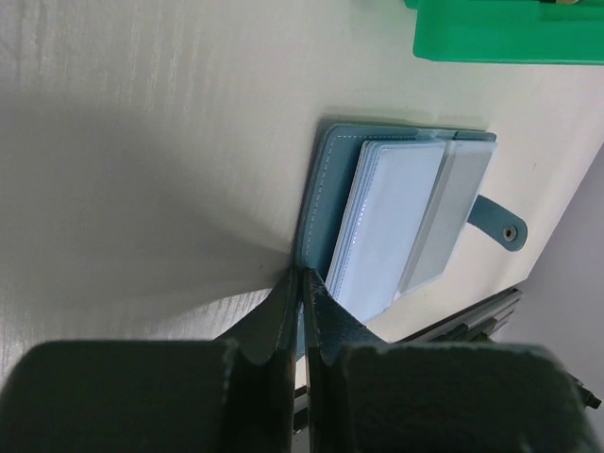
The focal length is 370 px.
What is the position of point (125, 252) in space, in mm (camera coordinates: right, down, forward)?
(-47, 5, 96)

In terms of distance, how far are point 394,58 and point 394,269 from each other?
0.354 ft

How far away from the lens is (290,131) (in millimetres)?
117

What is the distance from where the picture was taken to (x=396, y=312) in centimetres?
26.9

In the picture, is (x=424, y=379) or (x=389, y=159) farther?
(x=389, y=159)

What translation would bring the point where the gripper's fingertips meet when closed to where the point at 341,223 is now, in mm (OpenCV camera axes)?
(16, -21, 3)

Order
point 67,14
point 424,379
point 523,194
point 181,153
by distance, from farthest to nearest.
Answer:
point 523,194 → point 181,153 → point 67,14 → point 424,379

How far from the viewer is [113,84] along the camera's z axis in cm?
7.7

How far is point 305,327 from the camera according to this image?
87 mm

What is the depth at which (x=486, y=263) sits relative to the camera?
40.2 cm

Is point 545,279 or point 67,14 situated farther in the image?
point 545,279

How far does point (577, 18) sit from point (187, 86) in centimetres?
9.8

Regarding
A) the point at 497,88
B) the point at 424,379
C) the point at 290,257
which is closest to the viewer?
the point at 424,379

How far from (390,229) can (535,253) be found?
59.8 centimetres

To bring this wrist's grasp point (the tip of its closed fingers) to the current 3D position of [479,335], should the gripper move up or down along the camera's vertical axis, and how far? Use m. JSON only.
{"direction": "down", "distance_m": 0.130}

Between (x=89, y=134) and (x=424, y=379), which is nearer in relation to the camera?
(x=424, y=379)

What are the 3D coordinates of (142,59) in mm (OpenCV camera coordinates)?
(-35, -37, 79)

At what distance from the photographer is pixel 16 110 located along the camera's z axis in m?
0.068

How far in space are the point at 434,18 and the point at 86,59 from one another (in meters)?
0.085

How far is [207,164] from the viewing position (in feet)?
0.333

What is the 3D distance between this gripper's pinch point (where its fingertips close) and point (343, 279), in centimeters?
2.4

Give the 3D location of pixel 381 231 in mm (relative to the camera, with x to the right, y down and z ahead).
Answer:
(35, 0, 170)

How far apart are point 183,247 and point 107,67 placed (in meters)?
0.051

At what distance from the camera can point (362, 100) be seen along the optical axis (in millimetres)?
135

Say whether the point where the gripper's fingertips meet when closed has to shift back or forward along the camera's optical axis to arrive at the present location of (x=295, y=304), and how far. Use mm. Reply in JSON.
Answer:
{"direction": "back", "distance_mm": 47}

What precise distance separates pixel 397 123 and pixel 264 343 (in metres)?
0.118

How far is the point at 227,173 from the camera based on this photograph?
10.8 centimetres
